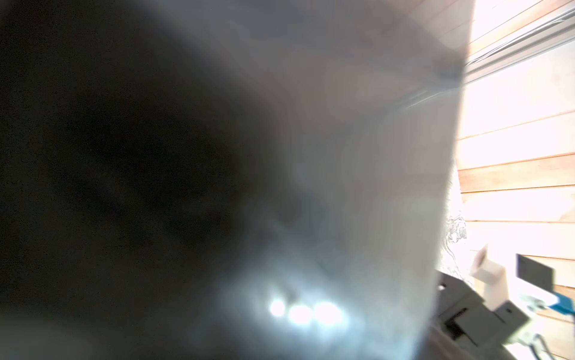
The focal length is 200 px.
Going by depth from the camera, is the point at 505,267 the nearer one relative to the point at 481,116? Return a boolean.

True

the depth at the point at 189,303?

Approx. 156 mm

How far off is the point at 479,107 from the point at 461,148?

Approx. 93 mm

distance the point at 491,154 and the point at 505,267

Approx. 419 mm

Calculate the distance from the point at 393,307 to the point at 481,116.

Approx. 603 mm

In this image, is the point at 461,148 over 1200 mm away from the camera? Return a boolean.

False

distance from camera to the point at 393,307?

Approx. 82 mm

